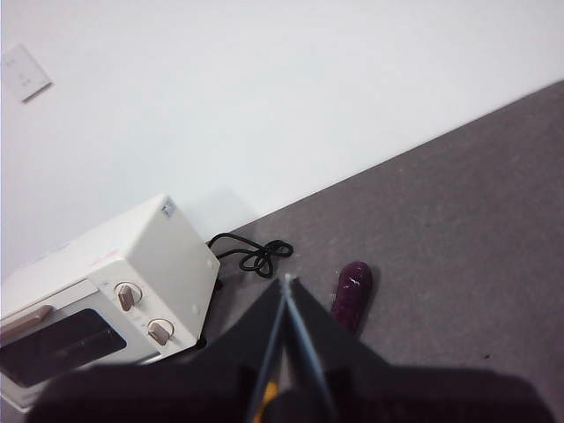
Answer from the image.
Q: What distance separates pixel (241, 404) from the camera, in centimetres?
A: 6.1 centimetres
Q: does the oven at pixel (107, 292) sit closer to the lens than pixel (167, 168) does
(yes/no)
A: yes
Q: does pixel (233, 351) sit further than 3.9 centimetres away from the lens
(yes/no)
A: yes
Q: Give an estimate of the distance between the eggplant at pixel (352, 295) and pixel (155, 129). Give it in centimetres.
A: 56.3 centimetres
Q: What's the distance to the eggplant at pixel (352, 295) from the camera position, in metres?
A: 0.504 metres
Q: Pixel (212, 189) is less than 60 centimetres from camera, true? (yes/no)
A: no
